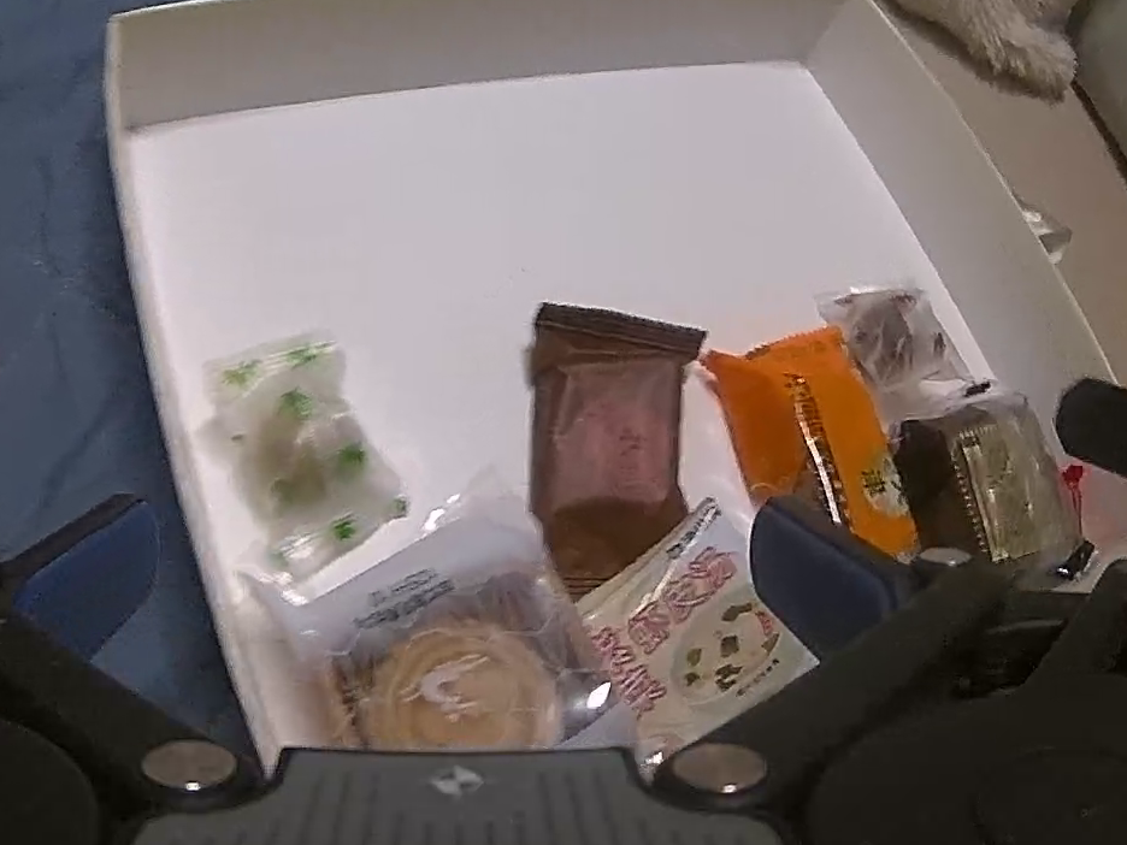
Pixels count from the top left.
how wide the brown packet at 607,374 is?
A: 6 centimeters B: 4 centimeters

B

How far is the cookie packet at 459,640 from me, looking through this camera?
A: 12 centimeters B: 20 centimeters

B

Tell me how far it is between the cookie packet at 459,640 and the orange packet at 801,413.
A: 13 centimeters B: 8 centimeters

A

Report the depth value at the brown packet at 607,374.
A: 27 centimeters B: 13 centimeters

A

